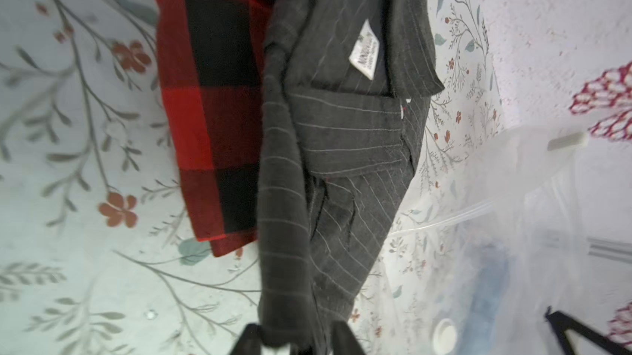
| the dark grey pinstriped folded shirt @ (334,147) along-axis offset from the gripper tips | 10 centimeters. |
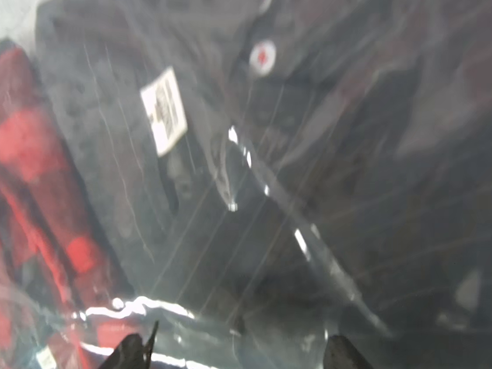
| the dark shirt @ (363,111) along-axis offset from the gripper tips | 6 centimeters. |
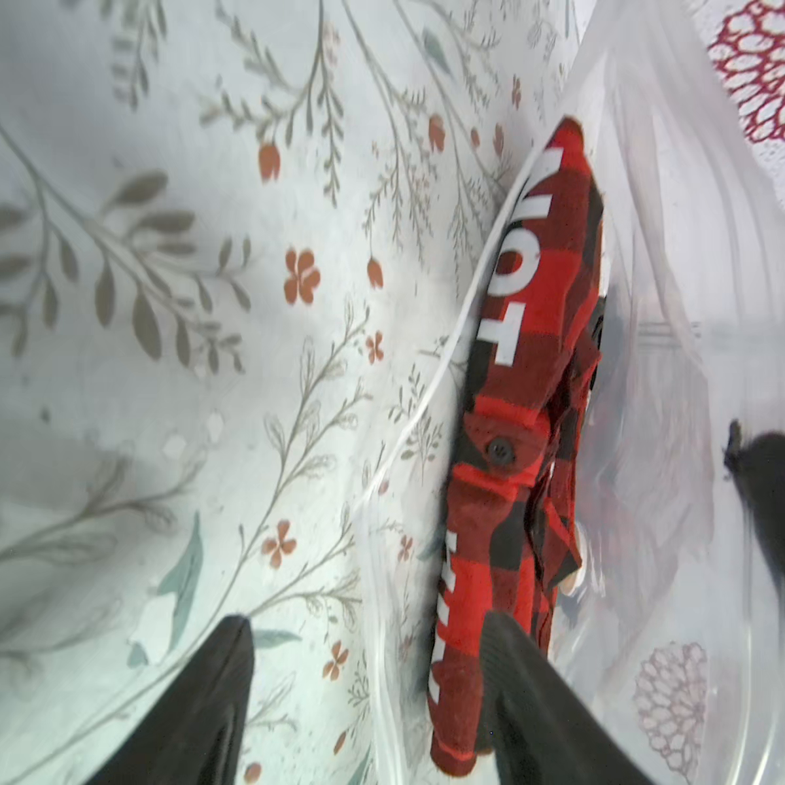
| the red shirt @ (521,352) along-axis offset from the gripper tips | 12 centimeters. |
